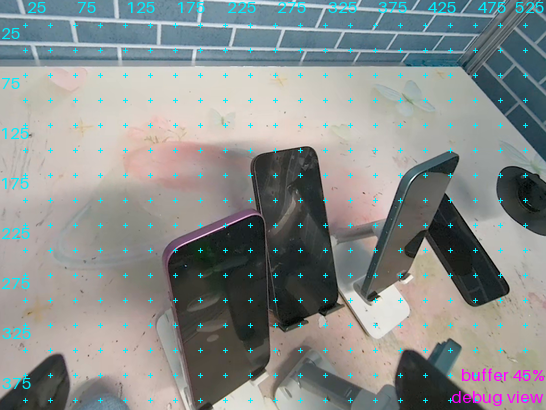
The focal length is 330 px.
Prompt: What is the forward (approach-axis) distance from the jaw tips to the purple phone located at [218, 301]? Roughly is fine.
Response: 4 inches from the fingertips.

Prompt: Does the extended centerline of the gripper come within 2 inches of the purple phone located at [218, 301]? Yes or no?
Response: No.

